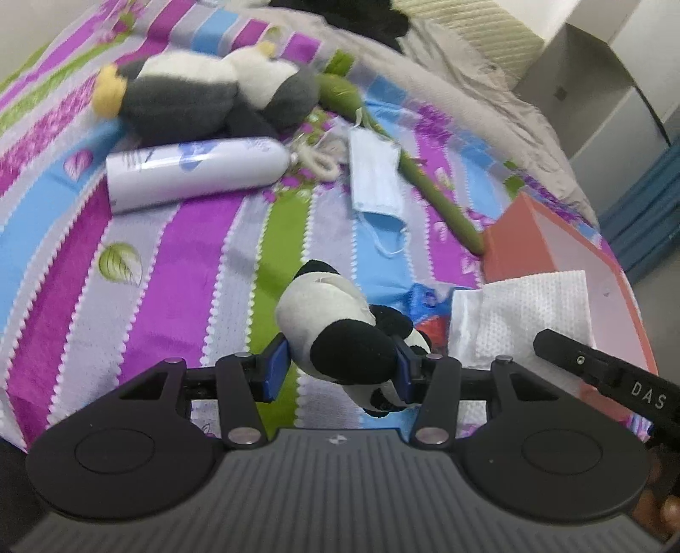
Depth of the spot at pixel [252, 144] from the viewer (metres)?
Somewhere near 0.338 m.
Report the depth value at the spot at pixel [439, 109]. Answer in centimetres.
63.4 cm or so.
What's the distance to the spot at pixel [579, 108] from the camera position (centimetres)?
About 151.8 cm from the camera.
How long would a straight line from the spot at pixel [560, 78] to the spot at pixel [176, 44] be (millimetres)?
approx 2340 mm
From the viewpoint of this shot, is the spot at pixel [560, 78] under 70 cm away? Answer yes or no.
No.
